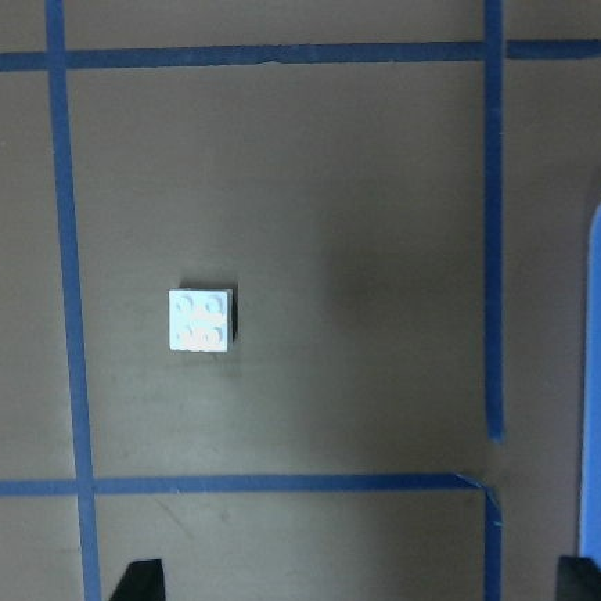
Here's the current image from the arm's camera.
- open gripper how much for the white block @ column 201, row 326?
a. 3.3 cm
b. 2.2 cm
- a
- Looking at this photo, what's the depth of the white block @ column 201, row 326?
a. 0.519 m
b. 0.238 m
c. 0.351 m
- c
